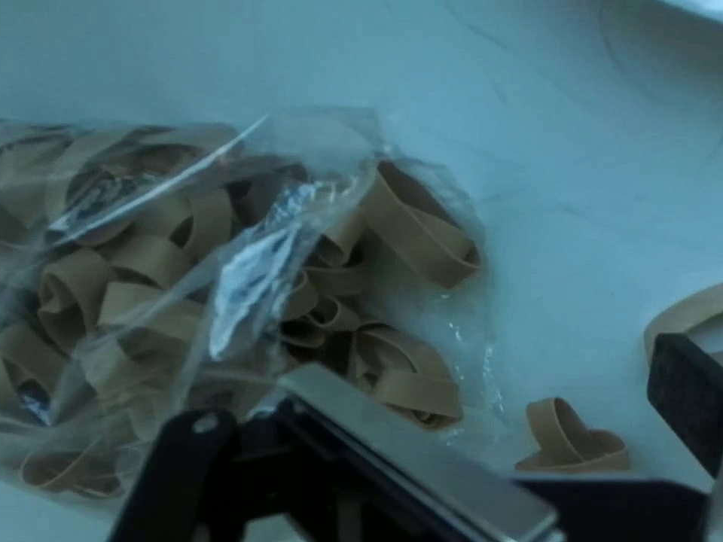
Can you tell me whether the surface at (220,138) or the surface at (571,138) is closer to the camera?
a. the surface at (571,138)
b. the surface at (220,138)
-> a.
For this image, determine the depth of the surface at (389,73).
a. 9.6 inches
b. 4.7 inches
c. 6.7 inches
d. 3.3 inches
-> c.
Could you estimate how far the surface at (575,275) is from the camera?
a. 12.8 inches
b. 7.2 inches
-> b.
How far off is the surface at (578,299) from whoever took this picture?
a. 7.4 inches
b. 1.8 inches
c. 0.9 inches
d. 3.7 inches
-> a.
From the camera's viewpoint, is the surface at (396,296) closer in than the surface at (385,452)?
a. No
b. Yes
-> a.
